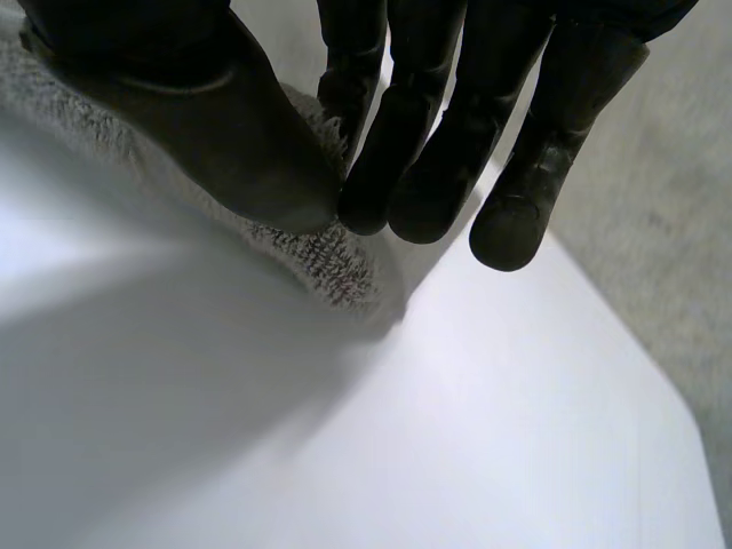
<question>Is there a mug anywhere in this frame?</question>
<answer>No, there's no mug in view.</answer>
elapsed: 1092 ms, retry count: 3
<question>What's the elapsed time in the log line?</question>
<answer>The elapsed time is 1092 ms.</answer>
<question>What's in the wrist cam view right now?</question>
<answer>A black robotic hand is at a fuzzy grey cloth on a smooth white surface, with a greyish floor visible past the edge.</answer>
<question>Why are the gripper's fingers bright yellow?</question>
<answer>They aren't yellow, the fingers are black.</answer>
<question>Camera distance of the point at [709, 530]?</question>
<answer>39.8 centimeters</answer>
